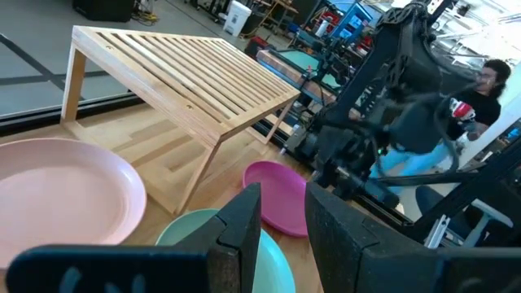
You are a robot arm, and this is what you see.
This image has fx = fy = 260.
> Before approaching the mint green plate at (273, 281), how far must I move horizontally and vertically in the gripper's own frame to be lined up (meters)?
right 0.006 meters and down 0.257 meters
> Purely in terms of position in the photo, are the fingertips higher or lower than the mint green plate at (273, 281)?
higher
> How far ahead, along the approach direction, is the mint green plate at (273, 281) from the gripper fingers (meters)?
0.198 meters
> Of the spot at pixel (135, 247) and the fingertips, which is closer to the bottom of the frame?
the spot at pixel (135, 247)
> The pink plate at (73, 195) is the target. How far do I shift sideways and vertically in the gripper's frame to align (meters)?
left 0.261 meters and down 0.121 meters
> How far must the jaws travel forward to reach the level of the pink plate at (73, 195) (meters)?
0.207 meters
